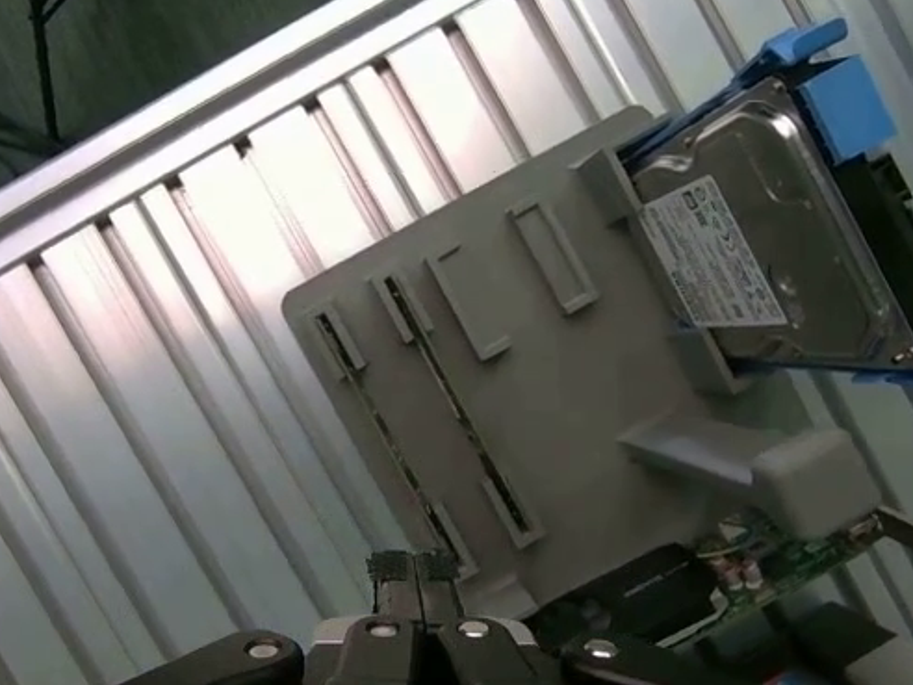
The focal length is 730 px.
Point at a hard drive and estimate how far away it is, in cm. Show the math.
Location: (791, 253)
Opposite edges: (712, 113), (858, 368)
Size in the image = sqrt((858 - 712)^2 + (368 - 113)^2) = 294 px
Actual size ≈ 9.9 cm
Distance = focal length * actual size / size in the image = 730 * 9.9 / 294 = 24.6 cm
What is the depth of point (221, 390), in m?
0.364
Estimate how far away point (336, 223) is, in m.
0.364
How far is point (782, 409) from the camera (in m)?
0.362
